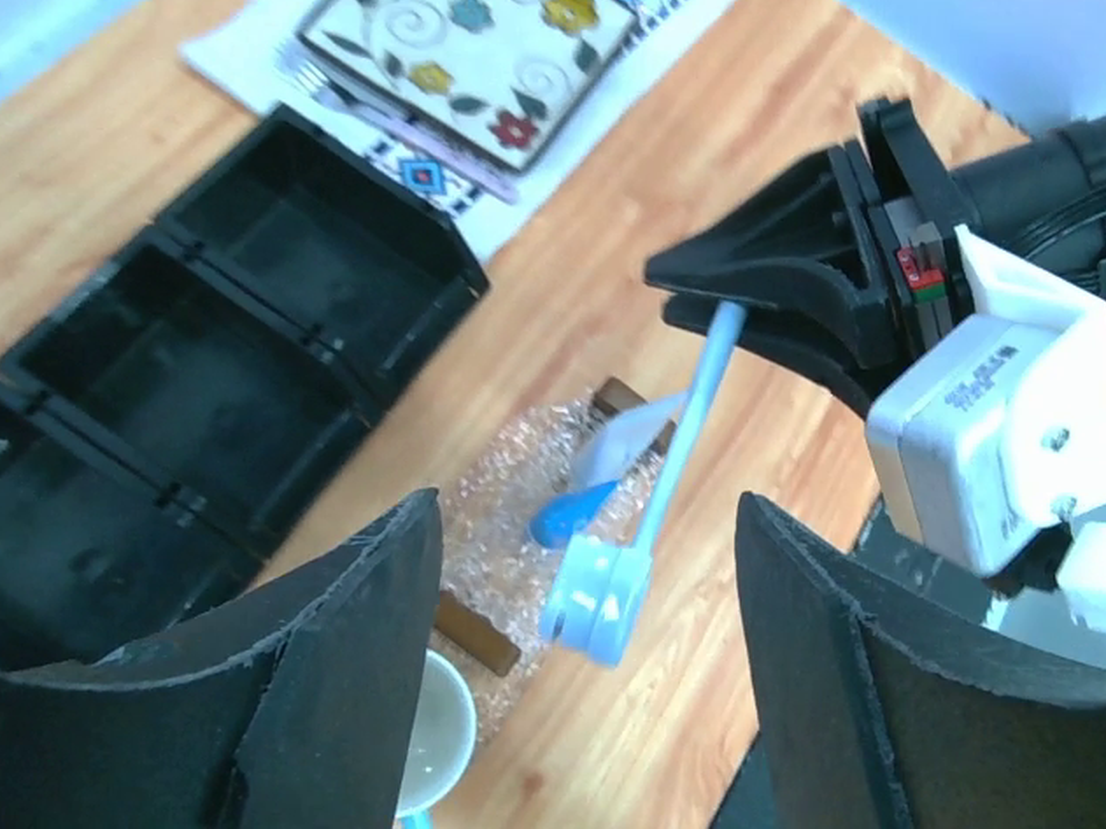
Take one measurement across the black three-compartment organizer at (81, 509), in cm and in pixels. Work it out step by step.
True span ~ 18.7 cm
Edge pixels: (60, 305), (278, 547)
Apparent span = sqrt((278 - 60)**2 + (547 - 305)**2) = 326 px
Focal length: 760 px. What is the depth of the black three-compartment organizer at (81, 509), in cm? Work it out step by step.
Depth = focal length * true span / apparent span = 760 * 18.7 / 326 = 43.6 cm
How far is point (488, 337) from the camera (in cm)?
57.1
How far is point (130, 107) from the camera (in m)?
0.56
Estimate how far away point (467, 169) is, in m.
0.60
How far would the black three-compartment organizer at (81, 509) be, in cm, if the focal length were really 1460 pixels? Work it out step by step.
Depth = focal length * true span / apparent span = 1460 * 18.7 / 326 = 83.7 cm
